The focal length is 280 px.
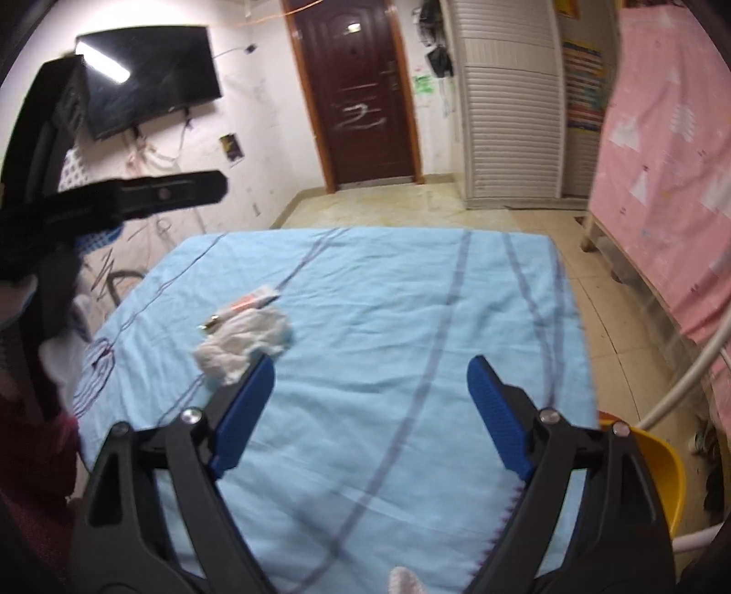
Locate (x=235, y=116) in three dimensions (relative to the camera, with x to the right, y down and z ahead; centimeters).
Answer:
(-94.1, -119.4, 152.4)

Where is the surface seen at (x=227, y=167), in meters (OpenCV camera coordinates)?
(-0.920, -0.773, 1.524)

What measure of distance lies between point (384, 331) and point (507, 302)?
0.334ft

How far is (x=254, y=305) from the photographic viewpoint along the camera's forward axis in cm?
25.4

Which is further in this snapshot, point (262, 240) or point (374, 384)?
point (262, 240)

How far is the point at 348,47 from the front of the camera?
1698 millimetres

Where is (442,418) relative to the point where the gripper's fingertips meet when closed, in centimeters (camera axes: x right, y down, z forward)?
(4.1, 4.0, 2.1)

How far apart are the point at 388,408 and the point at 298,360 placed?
7.9 cm

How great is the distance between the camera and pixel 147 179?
0.094 metres

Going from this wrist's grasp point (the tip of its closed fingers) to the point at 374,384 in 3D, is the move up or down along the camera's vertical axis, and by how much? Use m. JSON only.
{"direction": "down", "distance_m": 0.027}

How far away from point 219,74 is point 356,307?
79.39 inches

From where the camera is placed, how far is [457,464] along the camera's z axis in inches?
4.99

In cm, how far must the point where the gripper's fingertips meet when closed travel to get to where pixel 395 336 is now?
7.9

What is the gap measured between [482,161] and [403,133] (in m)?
0.849

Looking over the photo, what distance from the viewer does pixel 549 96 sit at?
48.62 inches

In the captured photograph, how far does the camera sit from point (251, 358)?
19.8 cm

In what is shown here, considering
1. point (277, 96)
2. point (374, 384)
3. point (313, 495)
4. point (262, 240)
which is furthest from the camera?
point (277, 96)

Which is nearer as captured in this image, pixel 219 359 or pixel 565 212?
pixel 219 359

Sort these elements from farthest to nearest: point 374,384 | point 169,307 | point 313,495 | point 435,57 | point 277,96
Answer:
point 277,96, point 435,57, point 169,307, point 374,384, point 313,495

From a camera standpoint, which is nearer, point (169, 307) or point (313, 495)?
point (313, 495)

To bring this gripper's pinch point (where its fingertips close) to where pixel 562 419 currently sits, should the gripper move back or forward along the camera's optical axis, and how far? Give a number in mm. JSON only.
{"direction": "back", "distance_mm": 65}

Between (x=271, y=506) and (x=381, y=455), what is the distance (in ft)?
0.238

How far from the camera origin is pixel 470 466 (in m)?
0.124

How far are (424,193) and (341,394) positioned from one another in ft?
7.517

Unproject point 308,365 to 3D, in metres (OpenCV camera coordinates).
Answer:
(-0.045, 0.057, 0.199)

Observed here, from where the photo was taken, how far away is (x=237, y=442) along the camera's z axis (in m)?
0.071

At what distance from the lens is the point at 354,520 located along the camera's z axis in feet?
0.362
